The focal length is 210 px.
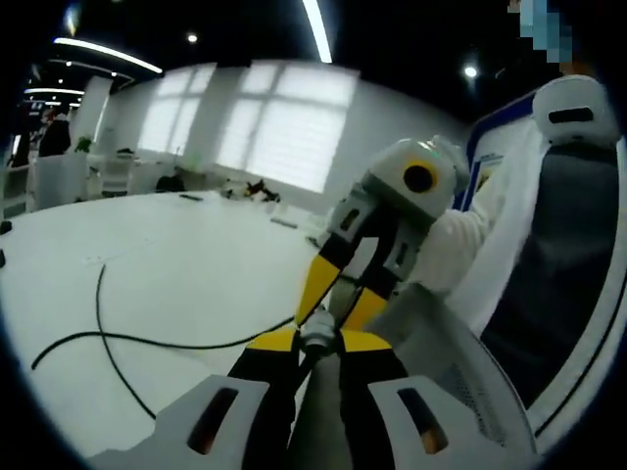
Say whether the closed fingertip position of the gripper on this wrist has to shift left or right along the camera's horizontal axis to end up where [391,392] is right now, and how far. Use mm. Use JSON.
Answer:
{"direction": "right", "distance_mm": 20}

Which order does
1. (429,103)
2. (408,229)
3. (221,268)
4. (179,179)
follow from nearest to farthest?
(408,229), (221,268), (179,179), (429,103)

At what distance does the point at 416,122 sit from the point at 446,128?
0.431 m

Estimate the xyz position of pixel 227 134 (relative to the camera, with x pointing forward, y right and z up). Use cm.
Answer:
(241.3, -121.7, 140.4)

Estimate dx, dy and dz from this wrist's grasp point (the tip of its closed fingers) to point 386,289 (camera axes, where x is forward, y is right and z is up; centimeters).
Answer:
(2.7, 4.8, 2.0)

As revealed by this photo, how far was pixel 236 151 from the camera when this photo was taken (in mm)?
2454

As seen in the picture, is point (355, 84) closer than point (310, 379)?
No

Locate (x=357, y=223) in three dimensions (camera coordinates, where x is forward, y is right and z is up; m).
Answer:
(0.164, 0.032, 0.011)

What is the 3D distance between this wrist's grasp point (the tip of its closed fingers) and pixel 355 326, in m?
0.026

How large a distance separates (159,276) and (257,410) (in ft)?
1.684

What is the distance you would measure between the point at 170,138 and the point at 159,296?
11.357ft

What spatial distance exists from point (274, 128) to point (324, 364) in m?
2.625

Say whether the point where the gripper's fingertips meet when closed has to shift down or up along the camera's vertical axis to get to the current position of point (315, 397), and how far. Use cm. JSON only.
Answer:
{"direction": "down", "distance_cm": 20.0}

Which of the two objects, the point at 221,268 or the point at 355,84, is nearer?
the point at 221,268

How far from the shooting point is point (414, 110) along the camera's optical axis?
2.048 m

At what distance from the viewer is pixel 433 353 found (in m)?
0.186

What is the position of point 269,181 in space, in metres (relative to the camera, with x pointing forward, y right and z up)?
(2.501, -0.586, 0.696)

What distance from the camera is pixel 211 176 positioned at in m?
2.246

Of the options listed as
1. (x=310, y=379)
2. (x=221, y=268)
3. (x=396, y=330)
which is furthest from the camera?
(x=221, y=268)

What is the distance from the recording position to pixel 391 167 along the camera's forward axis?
15.1 centimetres

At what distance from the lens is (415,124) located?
209.7 cm

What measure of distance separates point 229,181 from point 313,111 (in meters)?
1.458

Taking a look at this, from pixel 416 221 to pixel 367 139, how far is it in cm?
241.7

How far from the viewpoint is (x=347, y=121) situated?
2.216 metres

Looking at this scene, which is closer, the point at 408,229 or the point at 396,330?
the point at 408,229

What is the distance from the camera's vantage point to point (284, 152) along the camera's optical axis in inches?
94.29

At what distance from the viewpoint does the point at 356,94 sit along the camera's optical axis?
2.111 m
